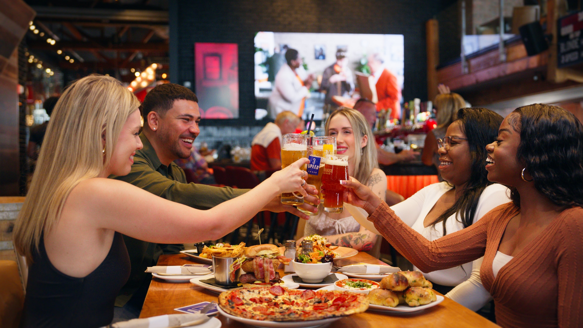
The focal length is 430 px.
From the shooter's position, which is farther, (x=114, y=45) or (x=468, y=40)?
(x=114, y=45)

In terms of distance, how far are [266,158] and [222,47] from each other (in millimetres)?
3706

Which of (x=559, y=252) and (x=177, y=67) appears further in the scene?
(x=177, y=67)

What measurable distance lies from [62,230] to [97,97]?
1.29 ft

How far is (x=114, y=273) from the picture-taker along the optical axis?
50.2 inches

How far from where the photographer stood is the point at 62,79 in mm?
14195

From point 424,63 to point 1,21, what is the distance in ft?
25.0

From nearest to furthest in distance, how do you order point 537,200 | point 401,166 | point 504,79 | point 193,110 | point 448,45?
point 537,200 < point 193,110 < point 401,166 < point 504,79 < point 448,45

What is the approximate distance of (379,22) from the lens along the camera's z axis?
9.34 m

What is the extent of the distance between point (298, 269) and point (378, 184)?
53.3 inches

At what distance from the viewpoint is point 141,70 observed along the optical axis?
13.0 meters

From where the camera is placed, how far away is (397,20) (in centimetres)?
938

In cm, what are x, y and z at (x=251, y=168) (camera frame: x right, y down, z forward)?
(-58, 6, 624)

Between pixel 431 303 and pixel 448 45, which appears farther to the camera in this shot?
pixel 448 45

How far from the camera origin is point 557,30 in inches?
231

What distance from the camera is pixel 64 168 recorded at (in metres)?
1.25

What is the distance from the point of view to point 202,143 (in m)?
8.52

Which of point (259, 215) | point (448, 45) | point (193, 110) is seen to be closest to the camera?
point (193, 110)

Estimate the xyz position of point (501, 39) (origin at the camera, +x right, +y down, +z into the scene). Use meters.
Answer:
(3.48, -2.06, 7.19)

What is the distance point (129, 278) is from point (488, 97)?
25.9ft

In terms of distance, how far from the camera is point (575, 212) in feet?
4.19

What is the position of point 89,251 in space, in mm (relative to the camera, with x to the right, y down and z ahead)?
(-565, 244, 1217)

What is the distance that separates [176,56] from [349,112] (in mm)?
6583
